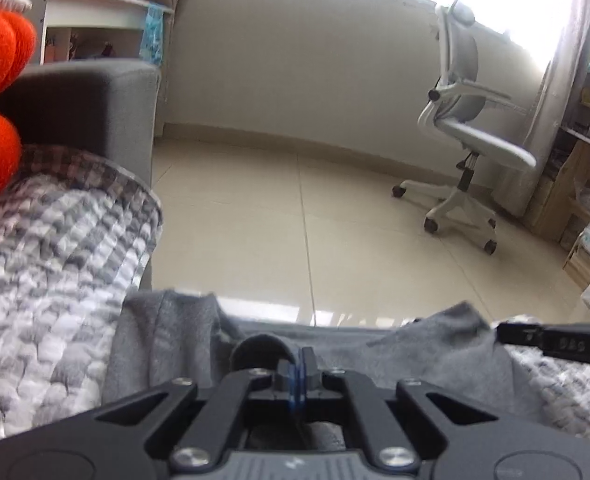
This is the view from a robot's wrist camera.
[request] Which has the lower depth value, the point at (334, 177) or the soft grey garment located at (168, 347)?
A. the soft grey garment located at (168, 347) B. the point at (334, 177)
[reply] A
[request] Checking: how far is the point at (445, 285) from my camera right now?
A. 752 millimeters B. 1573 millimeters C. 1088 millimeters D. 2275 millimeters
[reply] C
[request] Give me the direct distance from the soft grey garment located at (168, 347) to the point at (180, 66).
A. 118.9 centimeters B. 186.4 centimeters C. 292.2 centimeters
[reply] B
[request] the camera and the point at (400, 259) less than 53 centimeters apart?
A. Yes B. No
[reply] B
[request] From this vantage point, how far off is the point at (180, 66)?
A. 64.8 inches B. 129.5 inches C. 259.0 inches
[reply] A
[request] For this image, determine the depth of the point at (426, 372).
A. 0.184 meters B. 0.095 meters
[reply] A
